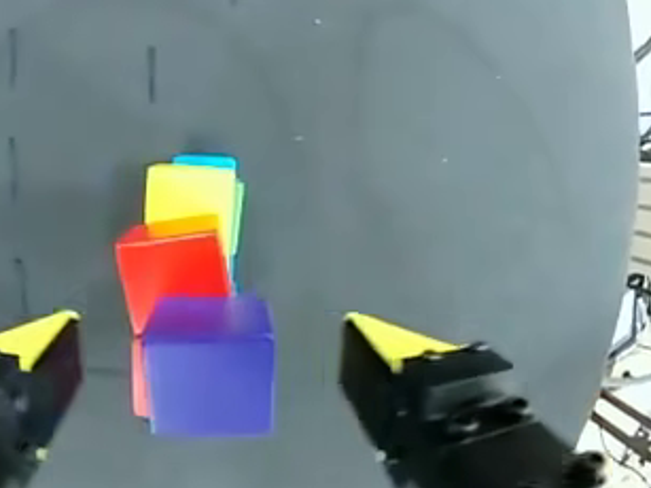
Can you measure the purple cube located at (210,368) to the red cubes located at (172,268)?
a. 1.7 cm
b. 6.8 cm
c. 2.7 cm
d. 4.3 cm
d

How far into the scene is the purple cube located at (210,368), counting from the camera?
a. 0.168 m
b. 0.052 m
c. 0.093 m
c

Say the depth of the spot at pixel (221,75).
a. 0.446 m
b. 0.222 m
b

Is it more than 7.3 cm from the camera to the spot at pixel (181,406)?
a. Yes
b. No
a

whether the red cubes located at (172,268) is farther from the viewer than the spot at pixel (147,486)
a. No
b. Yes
a

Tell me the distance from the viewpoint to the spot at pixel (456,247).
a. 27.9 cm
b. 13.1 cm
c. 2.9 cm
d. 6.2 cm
a

